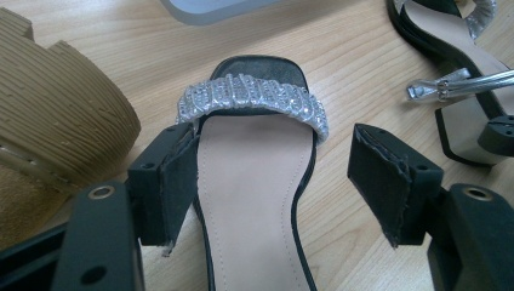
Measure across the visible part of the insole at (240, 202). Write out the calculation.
Actual size ≈ 5.3 cm
Edge pixels: (200, 202), (292, 202)
Size in pixels = 292 - 200 = 92 px
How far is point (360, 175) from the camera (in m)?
0.100
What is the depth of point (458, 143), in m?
0.215
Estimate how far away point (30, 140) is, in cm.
8.8
